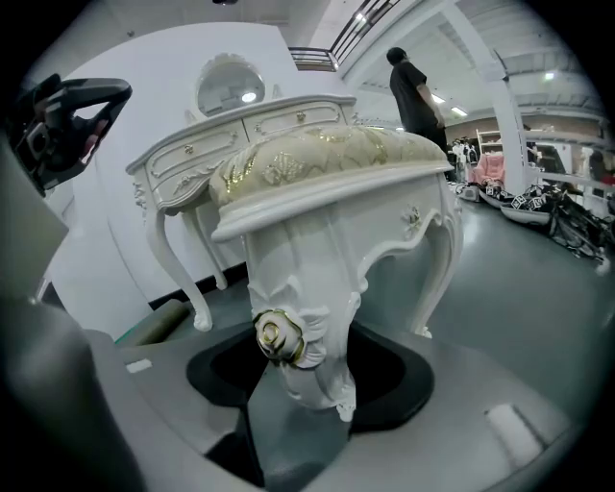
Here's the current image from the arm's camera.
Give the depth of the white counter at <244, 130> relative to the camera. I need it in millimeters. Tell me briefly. The white counter at <244, 130> appears at a camera distance of 392 mm.
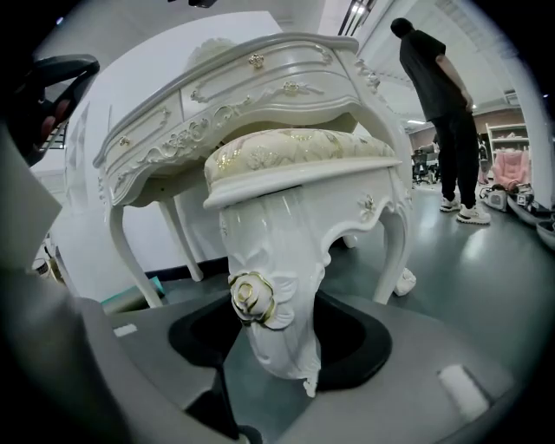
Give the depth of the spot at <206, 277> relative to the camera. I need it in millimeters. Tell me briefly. The spot at <206, 277> appears at a camera distance of 746 mm.
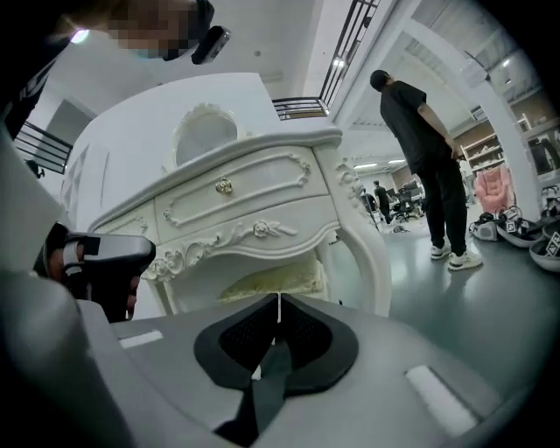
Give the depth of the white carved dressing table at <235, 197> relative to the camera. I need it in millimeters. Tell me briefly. The white carved dressing table at <235, 197> appears at a camera distance of 237 mm.
